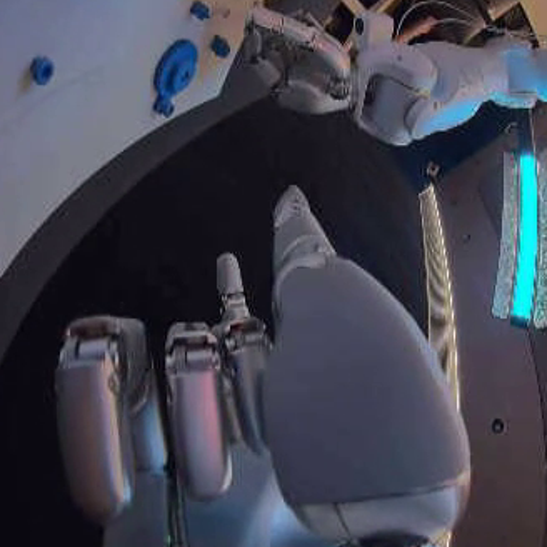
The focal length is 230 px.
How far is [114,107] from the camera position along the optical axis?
175 millimetres

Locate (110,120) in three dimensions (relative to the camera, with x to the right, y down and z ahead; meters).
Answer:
(-0.168, -0.129, 0.182)

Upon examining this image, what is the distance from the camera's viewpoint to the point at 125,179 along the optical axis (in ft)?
0.961

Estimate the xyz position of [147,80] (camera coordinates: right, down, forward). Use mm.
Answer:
(-138, -169, 194)

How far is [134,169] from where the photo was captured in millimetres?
300

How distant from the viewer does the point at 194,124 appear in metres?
0.387

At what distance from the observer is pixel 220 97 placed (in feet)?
1.322

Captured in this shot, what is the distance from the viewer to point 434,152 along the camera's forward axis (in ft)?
7.398

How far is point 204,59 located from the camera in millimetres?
253

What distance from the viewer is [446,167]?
7.367ft

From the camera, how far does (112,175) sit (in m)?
0.256

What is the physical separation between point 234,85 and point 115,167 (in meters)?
0.285

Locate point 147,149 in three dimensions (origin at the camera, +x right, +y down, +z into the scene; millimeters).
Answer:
(-193, -155, 301)
